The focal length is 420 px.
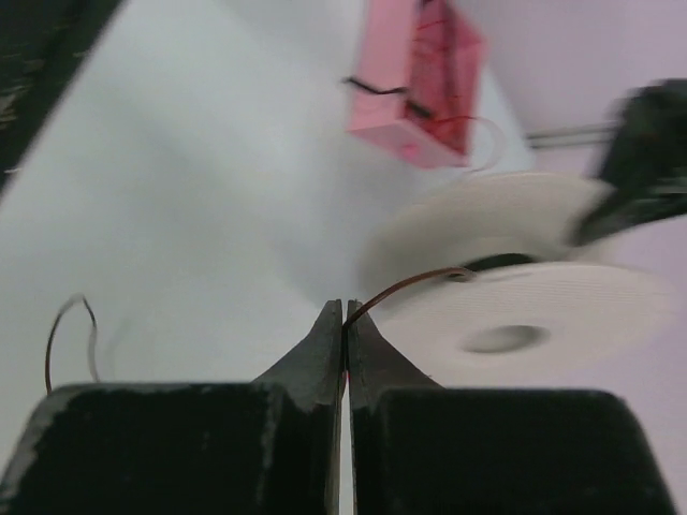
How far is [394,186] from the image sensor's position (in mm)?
529

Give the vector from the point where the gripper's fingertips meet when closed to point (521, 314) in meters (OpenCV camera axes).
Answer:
(0.105, 0.021, 0.101)

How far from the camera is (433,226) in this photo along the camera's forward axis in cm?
28.3

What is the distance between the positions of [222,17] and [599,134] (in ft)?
2.379

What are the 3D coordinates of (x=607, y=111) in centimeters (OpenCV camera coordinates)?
(46.6, -25.3, 74.7)

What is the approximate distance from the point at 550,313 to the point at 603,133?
2.267ft

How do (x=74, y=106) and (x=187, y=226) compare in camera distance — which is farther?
(x=187, y=226)

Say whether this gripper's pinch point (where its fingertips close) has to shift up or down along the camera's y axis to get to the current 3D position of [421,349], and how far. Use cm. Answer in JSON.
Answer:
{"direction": "down", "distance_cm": 4.9}

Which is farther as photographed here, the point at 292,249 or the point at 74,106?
the point at 292,249

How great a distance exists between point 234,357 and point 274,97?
24.6 cm

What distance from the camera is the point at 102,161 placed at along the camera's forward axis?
29.7cm

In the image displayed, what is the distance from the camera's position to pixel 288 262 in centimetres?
41.9

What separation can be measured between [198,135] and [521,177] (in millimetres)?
252

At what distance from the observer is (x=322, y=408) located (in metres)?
0.043

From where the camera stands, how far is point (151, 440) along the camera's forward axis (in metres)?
0.031

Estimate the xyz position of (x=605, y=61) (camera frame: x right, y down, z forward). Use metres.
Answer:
(0.411, -0.303, 0.662)

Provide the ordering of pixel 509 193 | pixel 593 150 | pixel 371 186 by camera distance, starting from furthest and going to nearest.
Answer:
pixel 593 150, pixel 371 186, pixel 509 193

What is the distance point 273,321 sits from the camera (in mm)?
410

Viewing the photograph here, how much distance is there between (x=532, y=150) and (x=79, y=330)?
839 mm

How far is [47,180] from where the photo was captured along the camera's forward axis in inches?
10.82

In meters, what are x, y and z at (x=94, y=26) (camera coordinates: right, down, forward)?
(-0.176, -0.157, 0.289)

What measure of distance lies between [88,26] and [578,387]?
29.68 inches

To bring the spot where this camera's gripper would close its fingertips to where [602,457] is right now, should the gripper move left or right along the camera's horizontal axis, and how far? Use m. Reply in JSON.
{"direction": "right", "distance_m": 0.020}

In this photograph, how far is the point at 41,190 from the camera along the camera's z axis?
0.273m

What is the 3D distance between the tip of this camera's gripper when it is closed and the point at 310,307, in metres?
0.299

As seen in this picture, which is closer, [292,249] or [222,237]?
[222,237]

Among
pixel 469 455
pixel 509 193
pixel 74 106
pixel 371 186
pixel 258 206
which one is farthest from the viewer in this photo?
pixel 371 186
